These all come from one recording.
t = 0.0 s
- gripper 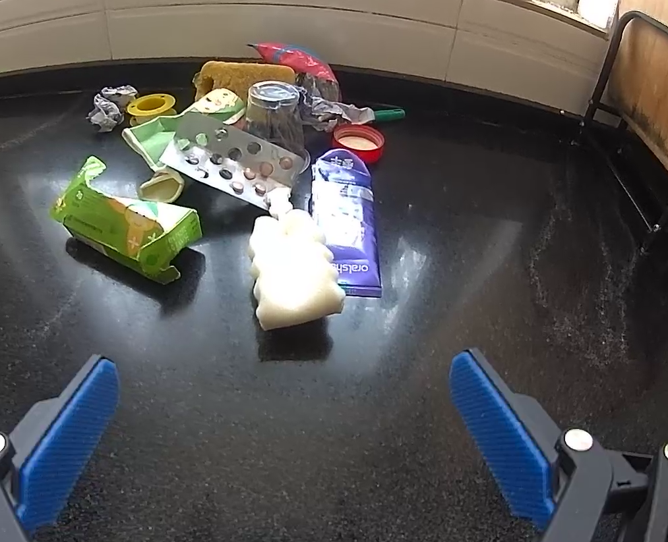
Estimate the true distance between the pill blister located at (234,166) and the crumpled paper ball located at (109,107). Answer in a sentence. The estimated distance from the crumpled paper ball located at (109,107) to the pill blister located at (234,166) is 19.2 centimetres.
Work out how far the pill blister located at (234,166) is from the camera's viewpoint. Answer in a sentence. From the lens, the pill blister located at (234,166) is about 32.1 centimetres away.
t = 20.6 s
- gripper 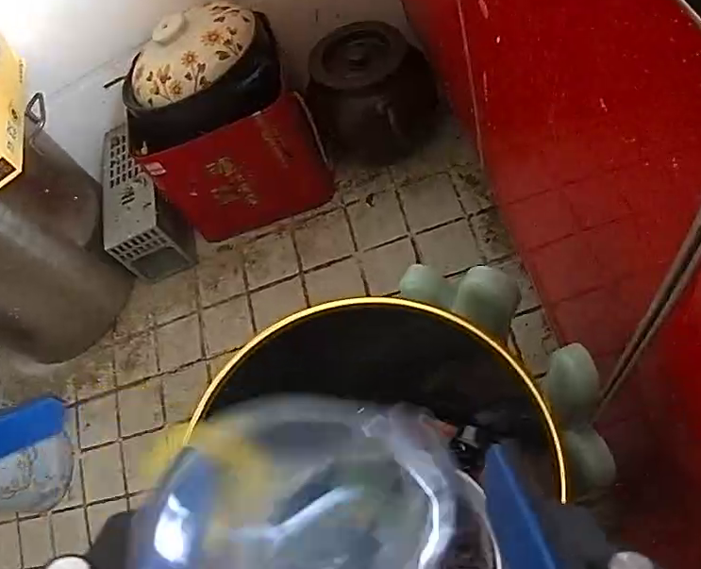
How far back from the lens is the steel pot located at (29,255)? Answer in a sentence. The steel pot located at (29,255) sits 81.5 centimetres from the camera.
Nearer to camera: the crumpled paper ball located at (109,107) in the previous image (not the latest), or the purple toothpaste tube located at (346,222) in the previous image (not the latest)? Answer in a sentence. Looking at the crumpled paper ball located at (109,107) in the previous image (not the latest) and the purple toothpaste tube located at (346,222) in the previous image (not the latest), what sits nearer the lens is the purple toothpaste tube.
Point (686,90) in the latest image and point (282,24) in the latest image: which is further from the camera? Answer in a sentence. Out of point (686,90) in the latest image and point (282,24) in the latest image, the one further from the camera is point (282,24) in the latest image.
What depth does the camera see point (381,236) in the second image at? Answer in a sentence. The distance from the camera to point (381,236) in the second image comes out to 97.0 centimetres.
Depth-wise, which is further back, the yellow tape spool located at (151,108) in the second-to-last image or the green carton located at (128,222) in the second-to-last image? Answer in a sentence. In terms of distance to the camera, between the yellow tape spool located at (151,108) in the second-to-last image and the green carton located at (128,222) in the second-to-last image the larger belongs to the yellow tape spool.
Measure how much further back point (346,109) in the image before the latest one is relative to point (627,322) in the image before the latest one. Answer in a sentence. Along the depth axis, point (346,109) in the image before the latest one lies beyond point (627,322) in the image before the latest one by 10.3 centimetres.
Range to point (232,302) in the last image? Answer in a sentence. Point (232,302) in the last image lies at roughly 99.2 centimetres from the camera.
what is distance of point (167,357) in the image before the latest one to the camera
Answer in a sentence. Relative to the camera, point (167,357) in the image before the latest one sits at a depth of 22.9 centimetres.
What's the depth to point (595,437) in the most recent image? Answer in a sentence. In camera coordinates, point (595,437) in the most recent image has a depth of 39.4 centimetres.
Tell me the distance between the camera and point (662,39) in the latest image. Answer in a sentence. The camera is separated from point (662,39) in the latest image by 20.5 centimetres.
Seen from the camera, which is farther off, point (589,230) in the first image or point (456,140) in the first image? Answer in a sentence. Looking at point (589,230) in the first image and point (456,140) in the first image, the one further back is point (456,140) in the first image.
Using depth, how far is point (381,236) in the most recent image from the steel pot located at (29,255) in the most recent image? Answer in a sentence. Measured in 3D, the distance from point (381,236) in the most recent image to the steel pot located at (29,255) in the most recent image is 57.6 centimetres.
